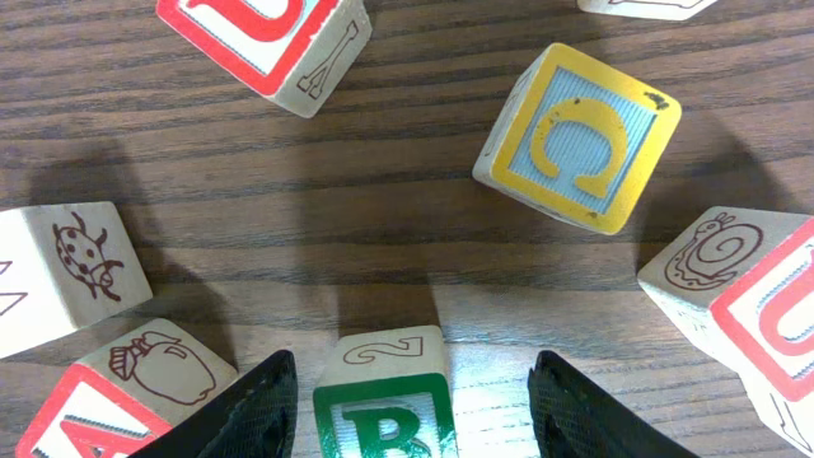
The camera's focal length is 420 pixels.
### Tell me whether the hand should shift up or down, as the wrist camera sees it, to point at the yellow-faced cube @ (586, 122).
In image space, the end effector points at the yellow-faced cube @ (586, 122) after moving up.

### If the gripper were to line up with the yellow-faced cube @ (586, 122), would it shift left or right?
The side of the gripper that the yellow-faced cube @ (586, 122) is on is the right.

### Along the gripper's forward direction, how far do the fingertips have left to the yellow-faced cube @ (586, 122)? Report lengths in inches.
The forward distance from the fingertips along the gripper's pointing direction to the yellow-faced cube @ (586, 122) is 0.5 inches.

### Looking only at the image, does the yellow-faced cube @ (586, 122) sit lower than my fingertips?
No.

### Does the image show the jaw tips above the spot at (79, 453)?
Yes.

